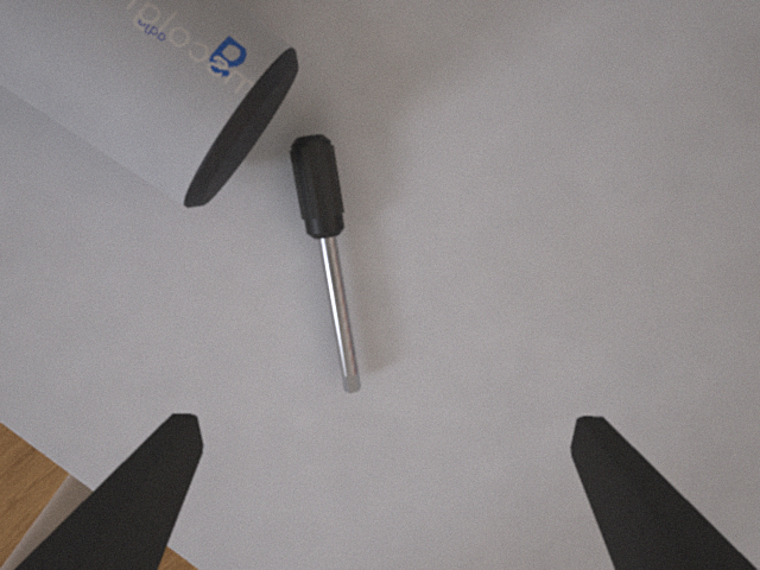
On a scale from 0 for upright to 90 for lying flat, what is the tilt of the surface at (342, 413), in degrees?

Roughly 90 degrees.

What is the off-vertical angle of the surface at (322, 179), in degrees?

Roughly 84 degrees.

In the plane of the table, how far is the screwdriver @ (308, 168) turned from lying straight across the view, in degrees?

Roughly 82 degrees.

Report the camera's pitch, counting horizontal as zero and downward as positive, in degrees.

Roughly 73 degrees.

